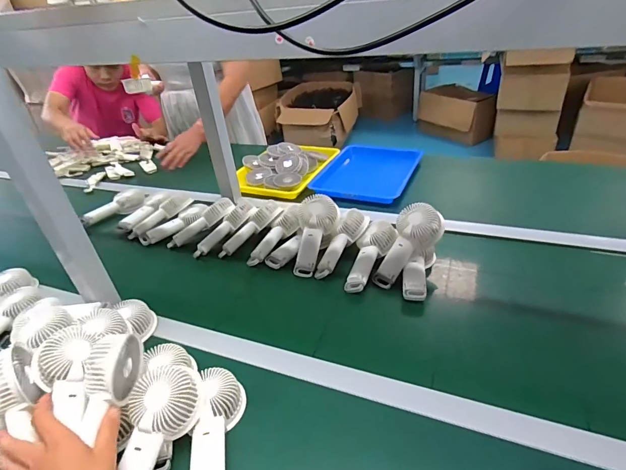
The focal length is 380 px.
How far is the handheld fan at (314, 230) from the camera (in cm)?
78.8
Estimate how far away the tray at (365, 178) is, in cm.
109.6
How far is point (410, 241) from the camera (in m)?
0.700
